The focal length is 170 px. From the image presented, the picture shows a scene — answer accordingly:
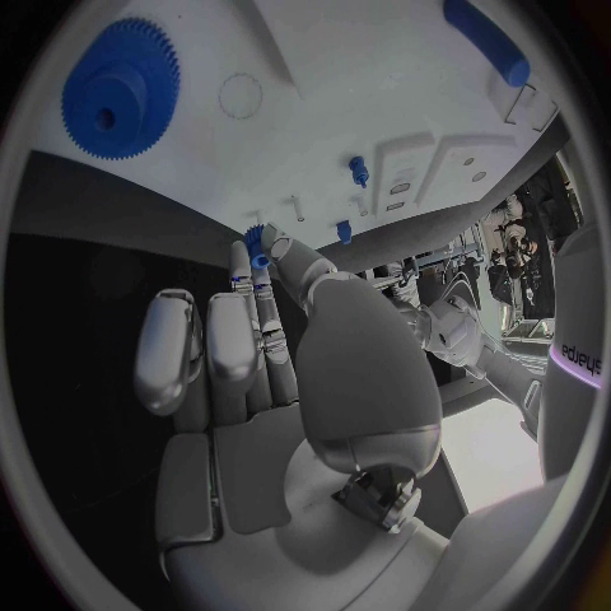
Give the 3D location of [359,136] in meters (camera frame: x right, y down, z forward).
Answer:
(0.044, -0.100, 0.101)

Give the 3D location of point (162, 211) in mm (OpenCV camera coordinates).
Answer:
(-131, -71, 123)

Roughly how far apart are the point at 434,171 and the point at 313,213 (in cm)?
14.5

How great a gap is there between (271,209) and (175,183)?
0.098 m

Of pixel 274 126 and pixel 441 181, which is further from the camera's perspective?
pixel 441 181

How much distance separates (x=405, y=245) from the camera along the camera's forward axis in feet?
1.359

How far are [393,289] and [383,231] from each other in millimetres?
1466

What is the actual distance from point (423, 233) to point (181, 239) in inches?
19.06

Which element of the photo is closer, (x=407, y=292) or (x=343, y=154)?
(x=343, y=154)

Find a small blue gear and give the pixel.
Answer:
(259, 238)

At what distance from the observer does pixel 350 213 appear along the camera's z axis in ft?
0.695

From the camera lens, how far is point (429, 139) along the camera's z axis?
94 mm

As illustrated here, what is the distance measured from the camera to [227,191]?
5.02 inches

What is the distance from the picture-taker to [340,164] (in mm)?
128

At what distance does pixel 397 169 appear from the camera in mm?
127

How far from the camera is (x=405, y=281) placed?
1.337 m

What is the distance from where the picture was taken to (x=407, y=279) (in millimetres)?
1284
